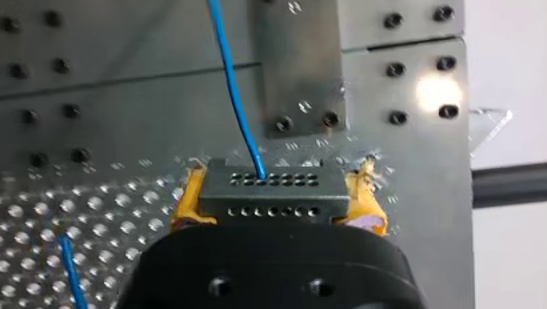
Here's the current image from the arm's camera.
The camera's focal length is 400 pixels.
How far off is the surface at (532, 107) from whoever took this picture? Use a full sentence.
The distance between the lens and the surface at (532, 107) is 28.8 centimeters.
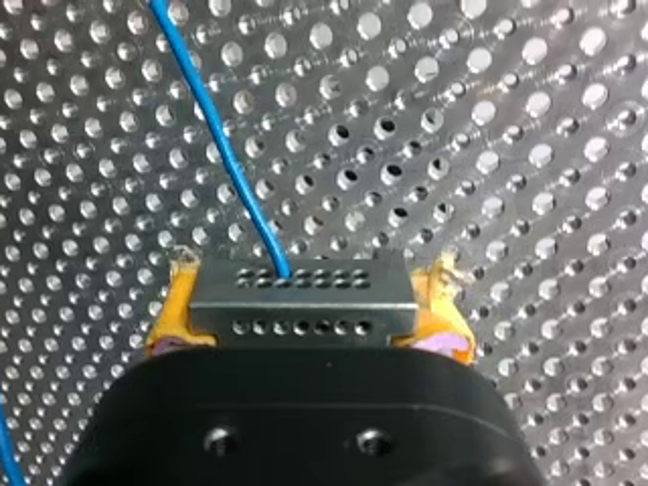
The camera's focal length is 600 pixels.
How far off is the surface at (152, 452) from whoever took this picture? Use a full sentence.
The distance between the lens and the surface at (152, 452) is 6.9 centimeters.
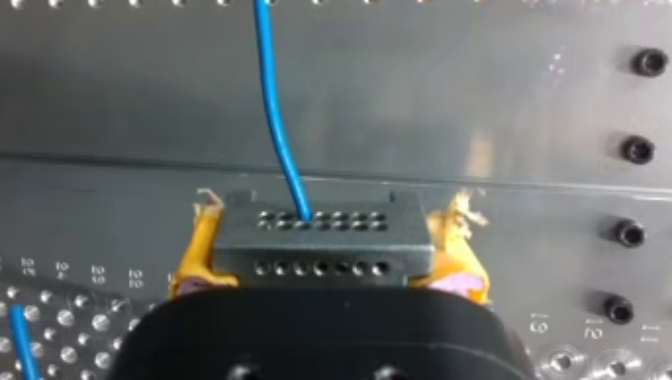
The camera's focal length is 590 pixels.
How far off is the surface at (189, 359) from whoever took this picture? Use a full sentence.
The distance between the lens and the surface at (189, 359) is 7.5 centimeters.
